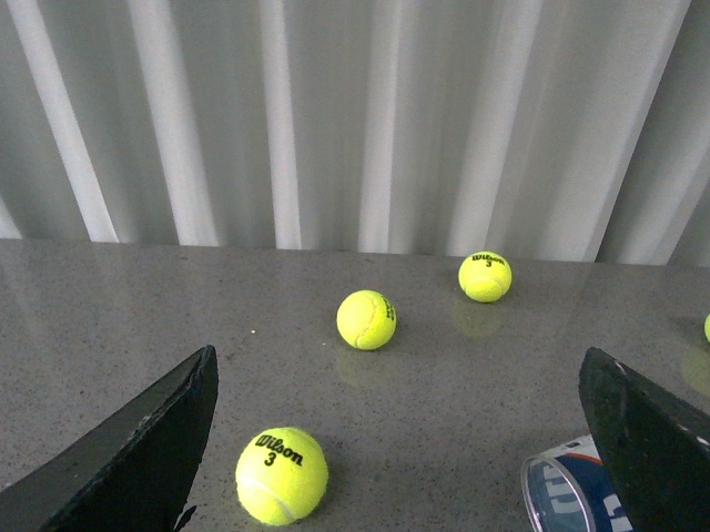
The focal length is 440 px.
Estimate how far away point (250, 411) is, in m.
0.426
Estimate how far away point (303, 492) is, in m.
0.311
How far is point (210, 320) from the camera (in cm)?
54.4
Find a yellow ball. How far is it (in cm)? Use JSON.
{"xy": [282, 468], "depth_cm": 31.2}
